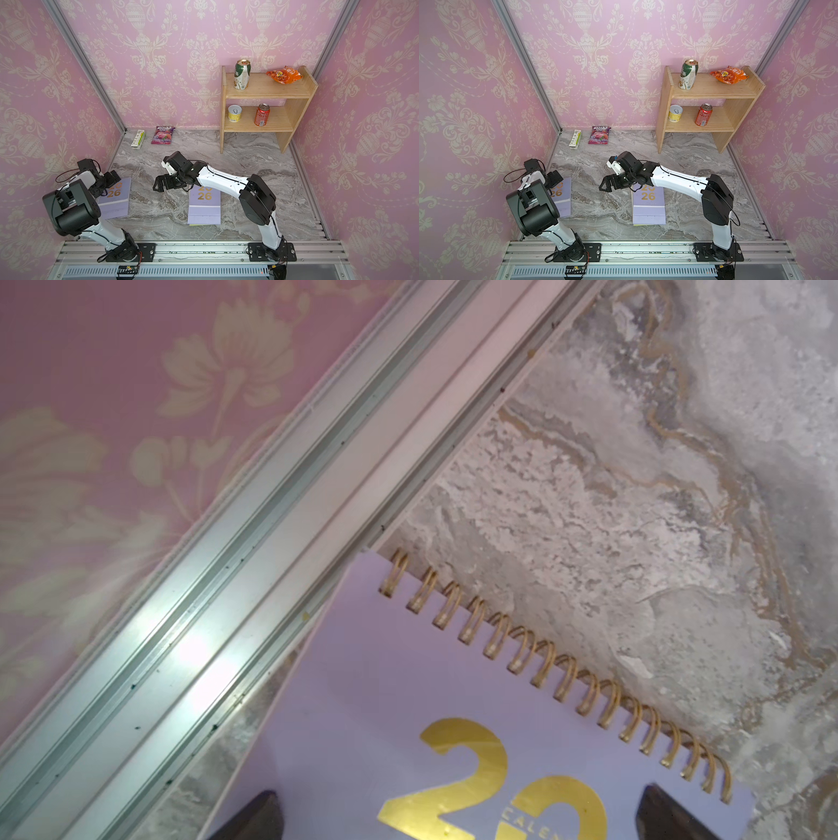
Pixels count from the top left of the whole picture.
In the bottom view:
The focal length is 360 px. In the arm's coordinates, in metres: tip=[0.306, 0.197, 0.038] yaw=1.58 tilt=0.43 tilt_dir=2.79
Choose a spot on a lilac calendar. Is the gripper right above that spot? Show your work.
Lilac calendar: at (374, 674)
Going straight down, the gripper lands at: (455, 780)
Gap right in the image ≈ -0.023 m
Gap up in the image ≈ 0.030 m
Image right, in the arm's axes = (cos(yaw), sin(yaw)) = (cos(1.58), sin(1.58)) = (-0.009, 1.000)
Image up, in the arm's axes = (-sin(yaw), cos(yaw)) = (-1.000, -0.009)
Move = gap right · image right + gap up · image up = -0.023 · (-0.009, 1.000) + 0.030 · (-1.000, -0.009) = (-0.030, -0.023) m
Goal = tip + move = (0.306, 0.197) + (-0.030, -0.023) = (0.276, 0.174) m
Distance to move = √((-0.030)² + (-0.023)²) = 0.038 m
Lined up (within 0.02 m)? 0.038 ≥ 0.02, so no
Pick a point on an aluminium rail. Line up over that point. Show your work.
Aluminium rail: at (200, 645)
Going straight down, the gripper lands at: (455, 780)
Gap right in the image ≈ -0.097 m
Gap up in the image ≈ 0.029 m
Image right, in the arm's axes = (cos(yaw), sin(yaw)) = (cos(1.58), sin(1.58)) = (-0.009, 1.000)
Image up, in the arm's axes = (-sin(yaw), cos(yaw)) = (-1.000, -0.009)
Move = gap right · image right + gap up · image up = -0.097 · (-0.009, 1.000) + 0.029 · (-1.000, -0.009) = (-0.028, -0.097) m
Goal = tip + move = (0.306, 0.197) + (-0.028, -0.097) = (0.278, 0.100) m
Distance to move = √((-0.028)² + (-0.097)²) = 0.101 m
Lined up to begin with (within 0.02 m)? 0.101 ≥ 0.02, so no
